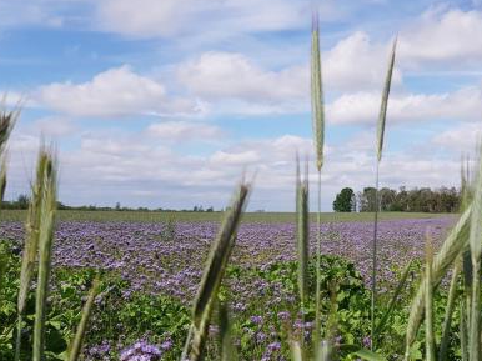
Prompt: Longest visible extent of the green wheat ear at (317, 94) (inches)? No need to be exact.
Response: approximately 5 inches

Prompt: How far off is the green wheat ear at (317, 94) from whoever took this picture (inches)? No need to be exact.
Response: approximately 35 inches

